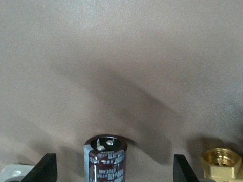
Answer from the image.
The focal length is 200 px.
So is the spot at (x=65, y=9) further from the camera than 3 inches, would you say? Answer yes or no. yes
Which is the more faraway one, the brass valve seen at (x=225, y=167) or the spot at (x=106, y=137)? the spot at (x=106, y=137)
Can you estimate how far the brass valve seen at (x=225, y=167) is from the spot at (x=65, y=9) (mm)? 148 millimetres
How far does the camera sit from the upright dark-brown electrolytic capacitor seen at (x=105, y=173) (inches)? 5.2 inches
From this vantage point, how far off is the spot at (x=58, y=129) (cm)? 15.7 centimetres
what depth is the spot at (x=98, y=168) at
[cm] 13.1 centimetres
